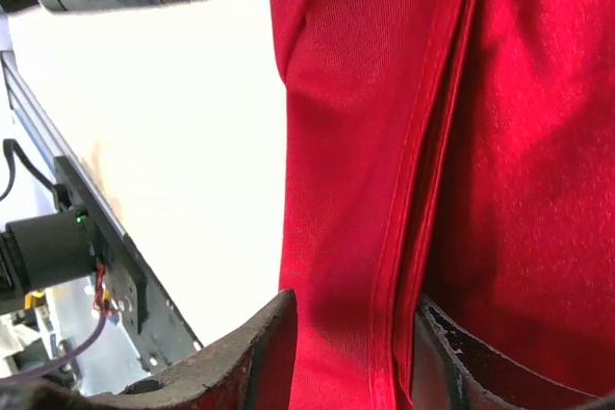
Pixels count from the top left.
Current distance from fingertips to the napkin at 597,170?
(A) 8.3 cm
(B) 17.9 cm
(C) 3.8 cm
A
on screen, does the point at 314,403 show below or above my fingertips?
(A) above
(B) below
B
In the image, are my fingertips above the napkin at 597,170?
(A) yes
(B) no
B
